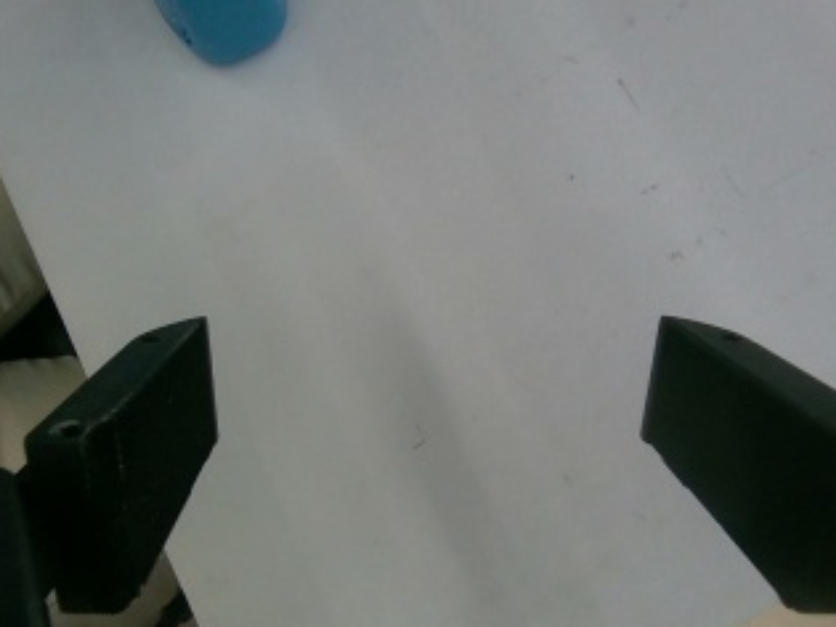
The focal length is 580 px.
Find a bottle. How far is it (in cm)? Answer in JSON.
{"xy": [218, 27], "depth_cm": 21.1}
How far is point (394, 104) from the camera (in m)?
0.23
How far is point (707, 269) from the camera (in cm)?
21.0
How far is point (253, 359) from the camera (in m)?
0.22
